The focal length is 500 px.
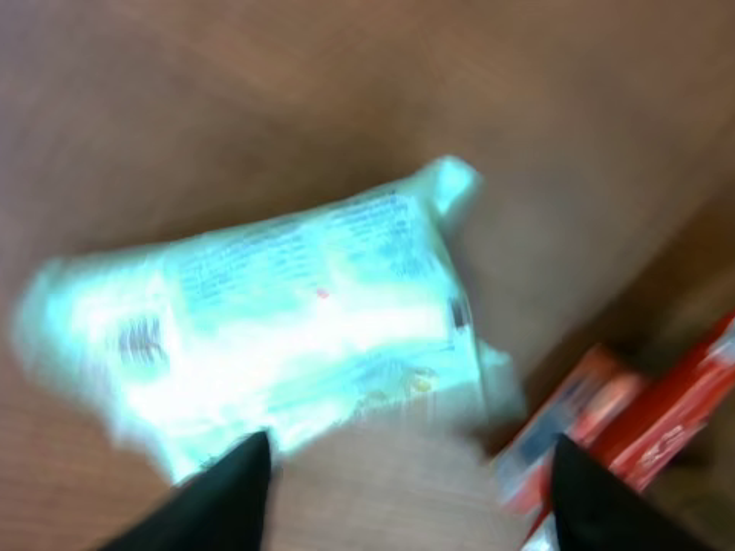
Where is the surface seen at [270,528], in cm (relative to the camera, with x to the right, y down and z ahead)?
(-4.1, 10.9, 21.7)

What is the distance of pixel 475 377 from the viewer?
0.20m

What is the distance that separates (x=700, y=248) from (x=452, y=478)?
0.14 m

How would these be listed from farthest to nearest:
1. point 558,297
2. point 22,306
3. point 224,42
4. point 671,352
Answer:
point 671,352 > point 558,297 > point 22,306 > point 224,42

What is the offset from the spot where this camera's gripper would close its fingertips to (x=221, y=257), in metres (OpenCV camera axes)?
(-0.050, -0.040, 0.052)

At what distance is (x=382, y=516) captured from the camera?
225 millimetres

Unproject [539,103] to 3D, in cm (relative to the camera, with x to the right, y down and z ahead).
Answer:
(5.5, -5.5, 15.3)

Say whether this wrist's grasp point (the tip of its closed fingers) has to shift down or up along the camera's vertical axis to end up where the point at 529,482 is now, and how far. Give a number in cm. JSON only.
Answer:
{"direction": "down", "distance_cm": 5.0}

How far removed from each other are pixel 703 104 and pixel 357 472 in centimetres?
19.2

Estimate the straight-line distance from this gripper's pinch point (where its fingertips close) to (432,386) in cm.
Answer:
10.3

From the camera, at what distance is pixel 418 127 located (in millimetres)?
151

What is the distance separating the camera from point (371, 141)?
151 millimetres

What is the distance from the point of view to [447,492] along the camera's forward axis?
0.737 feet

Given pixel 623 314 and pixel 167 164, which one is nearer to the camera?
pixel 167 164

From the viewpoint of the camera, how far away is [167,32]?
0.434 ft

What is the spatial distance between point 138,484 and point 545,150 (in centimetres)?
19.3

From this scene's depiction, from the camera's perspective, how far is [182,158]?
0.15 meters

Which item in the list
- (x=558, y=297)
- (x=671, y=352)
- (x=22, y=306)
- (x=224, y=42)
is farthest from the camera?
(x=671, y=352)

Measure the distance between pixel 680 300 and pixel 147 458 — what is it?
22.0cm

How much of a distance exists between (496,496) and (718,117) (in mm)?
185

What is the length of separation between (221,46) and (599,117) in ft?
0.39

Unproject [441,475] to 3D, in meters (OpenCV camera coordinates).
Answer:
(0.033, 0.089, 0.219)

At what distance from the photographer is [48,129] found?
13.9cm

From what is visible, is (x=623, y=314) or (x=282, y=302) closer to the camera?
(x=282, y=302)

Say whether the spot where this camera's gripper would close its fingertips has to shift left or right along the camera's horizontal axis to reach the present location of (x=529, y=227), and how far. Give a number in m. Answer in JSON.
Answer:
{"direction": "right", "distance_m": 0.049}

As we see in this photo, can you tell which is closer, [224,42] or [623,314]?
[224,42]

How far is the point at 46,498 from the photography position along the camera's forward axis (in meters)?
0.19
